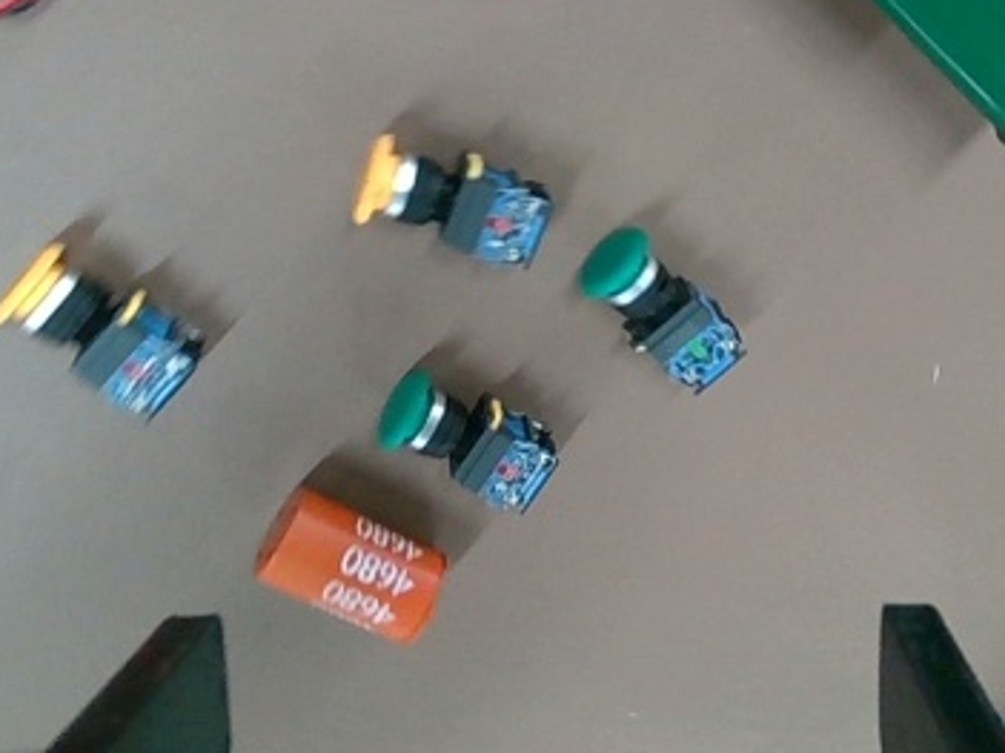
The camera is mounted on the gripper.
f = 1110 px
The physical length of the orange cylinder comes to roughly nine centimetres.
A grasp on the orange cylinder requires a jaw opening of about five centimetres.
